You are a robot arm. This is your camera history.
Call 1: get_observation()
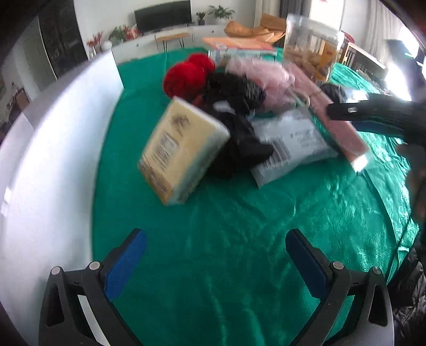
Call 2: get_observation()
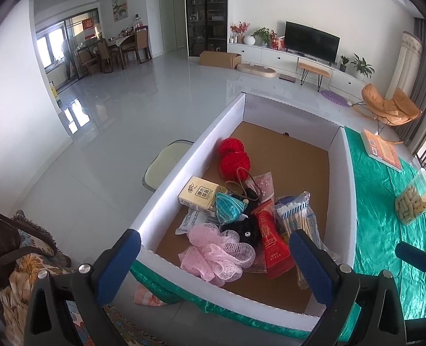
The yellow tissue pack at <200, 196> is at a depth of 32.6 centimeters.
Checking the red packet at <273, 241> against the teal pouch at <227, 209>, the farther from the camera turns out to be the teal pouch.
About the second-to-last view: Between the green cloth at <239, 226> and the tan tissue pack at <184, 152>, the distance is 7.2 centimeters.
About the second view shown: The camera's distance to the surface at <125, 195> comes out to 107.1 centimeters.
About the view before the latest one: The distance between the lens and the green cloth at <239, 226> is 12.7 centimeters.
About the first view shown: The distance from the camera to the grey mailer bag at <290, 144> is 15.0 centimeters.
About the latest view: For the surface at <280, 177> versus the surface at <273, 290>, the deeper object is the surface at <280, 177>.
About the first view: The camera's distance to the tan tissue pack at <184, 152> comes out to 11.5 centimeters.
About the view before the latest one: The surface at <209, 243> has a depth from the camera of 12.2 centimeters.
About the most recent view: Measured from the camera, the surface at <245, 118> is 53.7 centimeters away.
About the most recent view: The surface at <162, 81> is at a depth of 225.1 centimeters.
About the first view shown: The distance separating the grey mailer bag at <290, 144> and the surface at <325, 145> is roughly 5.1 centimeters.
